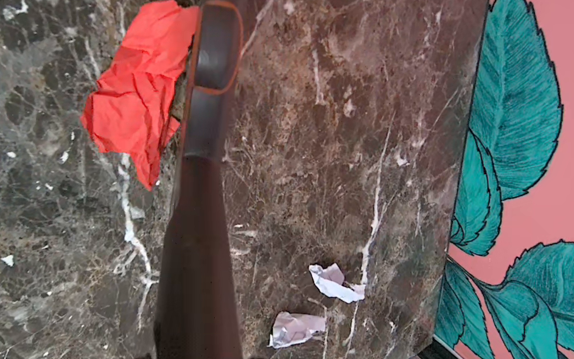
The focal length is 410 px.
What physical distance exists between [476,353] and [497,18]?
1.534 ft

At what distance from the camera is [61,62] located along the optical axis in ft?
0.648

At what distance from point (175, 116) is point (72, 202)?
3.25 inches

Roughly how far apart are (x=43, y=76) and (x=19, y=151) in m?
0.042

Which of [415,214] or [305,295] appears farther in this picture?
[415,214]

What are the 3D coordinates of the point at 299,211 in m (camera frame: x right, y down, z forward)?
(0.007, 0.026, 0.380)

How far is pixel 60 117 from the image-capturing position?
0.209 meters

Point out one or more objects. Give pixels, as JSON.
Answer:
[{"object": "brush", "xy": [210, 53]}]

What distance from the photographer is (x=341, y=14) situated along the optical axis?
314mm

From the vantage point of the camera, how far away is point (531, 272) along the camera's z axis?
1.905 feet

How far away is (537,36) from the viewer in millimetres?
453

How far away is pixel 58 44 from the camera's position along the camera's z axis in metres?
0.193

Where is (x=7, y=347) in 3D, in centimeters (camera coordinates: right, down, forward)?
(-18.6, 10.6, 24.7)

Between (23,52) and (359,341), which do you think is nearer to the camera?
(23,52)

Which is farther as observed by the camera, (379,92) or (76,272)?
(379,92)

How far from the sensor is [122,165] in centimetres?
24.7

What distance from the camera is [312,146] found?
35.5 cm

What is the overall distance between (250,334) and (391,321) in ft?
0.811
